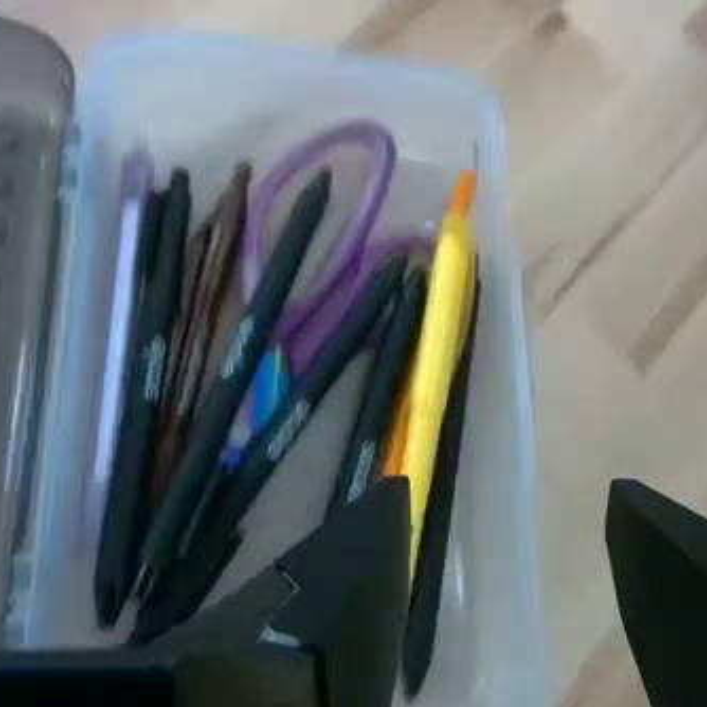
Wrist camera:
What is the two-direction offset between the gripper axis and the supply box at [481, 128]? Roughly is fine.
Right by 3 mm, up by 60 mm.
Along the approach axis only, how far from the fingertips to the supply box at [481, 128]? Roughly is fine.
Approx. 198 mm.
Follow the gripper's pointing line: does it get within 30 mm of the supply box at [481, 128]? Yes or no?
No.
